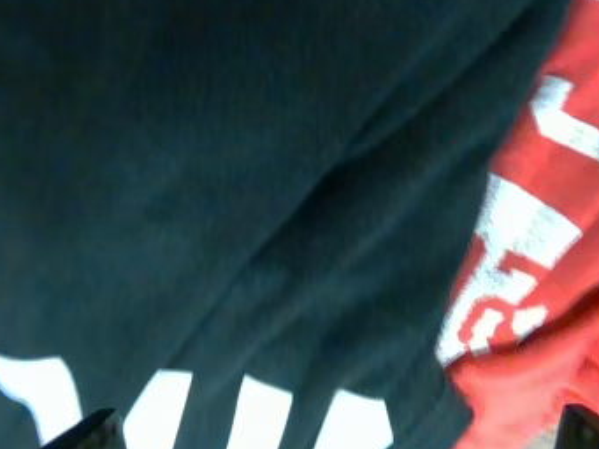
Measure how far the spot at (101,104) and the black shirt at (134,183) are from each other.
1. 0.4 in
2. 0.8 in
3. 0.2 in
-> 2
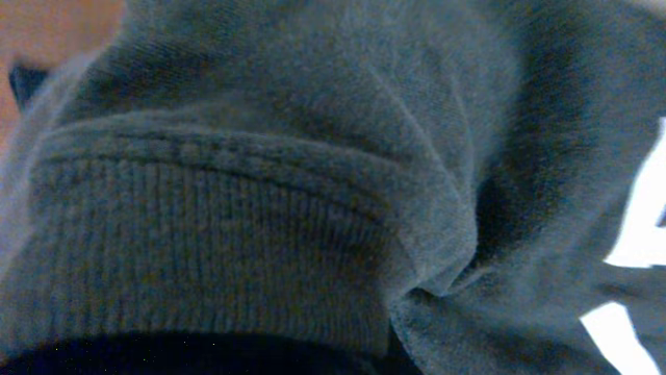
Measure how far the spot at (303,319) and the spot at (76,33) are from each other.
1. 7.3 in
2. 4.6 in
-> 1
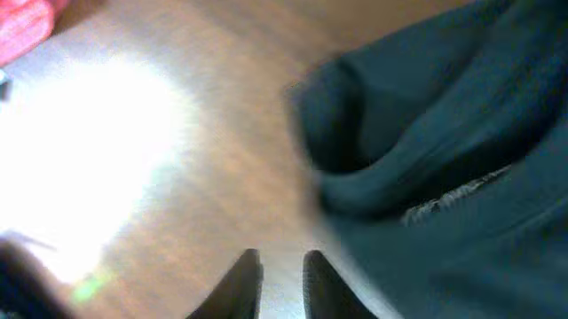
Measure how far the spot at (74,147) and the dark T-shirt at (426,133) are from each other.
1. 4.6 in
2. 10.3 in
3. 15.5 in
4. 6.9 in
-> 2
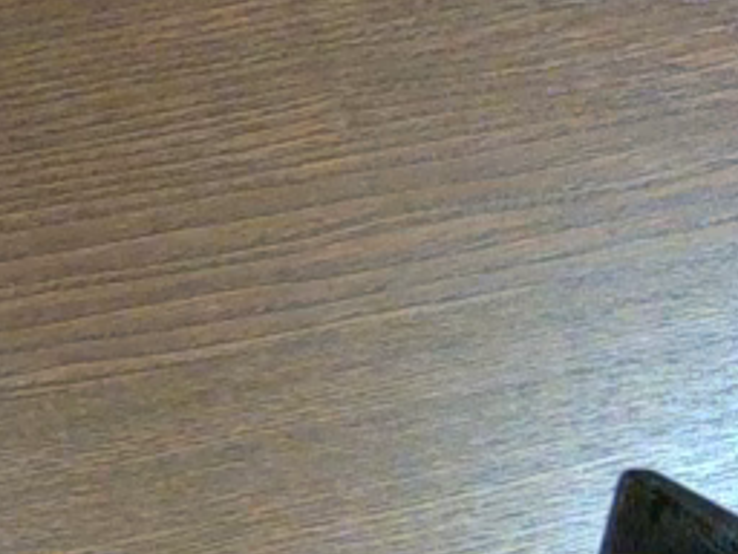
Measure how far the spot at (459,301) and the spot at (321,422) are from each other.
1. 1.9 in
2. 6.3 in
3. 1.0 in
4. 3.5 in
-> 1
